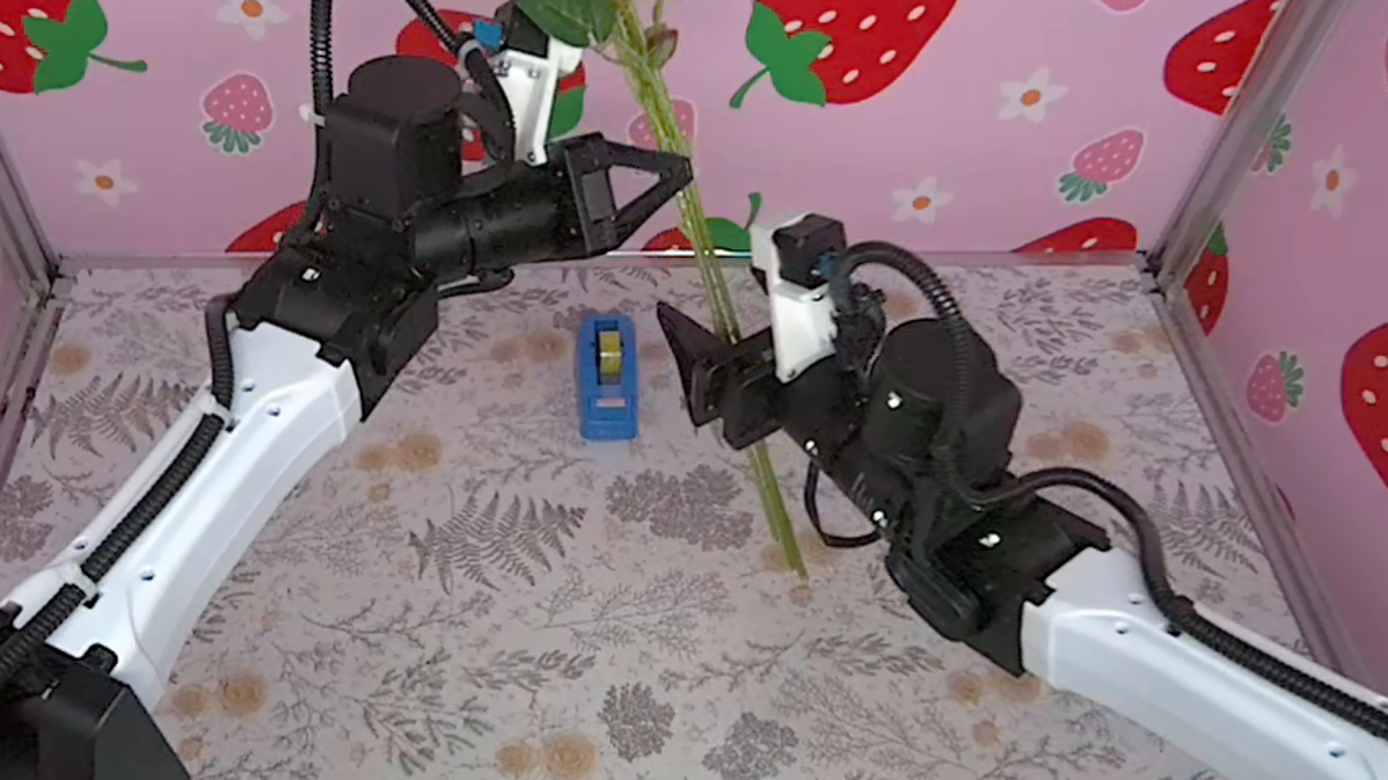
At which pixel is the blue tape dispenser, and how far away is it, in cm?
(610, 346), 108.5 cm
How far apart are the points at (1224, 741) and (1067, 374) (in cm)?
69.9
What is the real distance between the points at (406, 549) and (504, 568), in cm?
8.7
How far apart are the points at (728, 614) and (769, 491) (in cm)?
22.1
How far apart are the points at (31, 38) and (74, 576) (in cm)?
75.2
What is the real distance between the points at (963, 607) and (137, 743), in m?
0.388
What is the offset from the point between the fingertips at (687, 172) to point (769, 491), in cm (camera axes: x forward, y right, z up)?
8.0, 6.4, -20.0
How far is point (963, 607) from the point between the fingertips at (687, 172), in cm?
29.4
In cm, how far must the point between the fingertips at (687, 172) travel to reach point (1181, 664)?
37.0
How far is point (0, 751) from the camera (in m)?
0.496
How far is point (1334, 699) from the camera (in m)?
0.484
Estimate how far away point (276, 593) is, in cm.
99.3
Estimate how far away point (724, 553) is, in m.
1.017
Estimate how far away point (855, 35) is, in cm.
107.0
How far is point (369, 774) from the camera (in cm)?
89.9
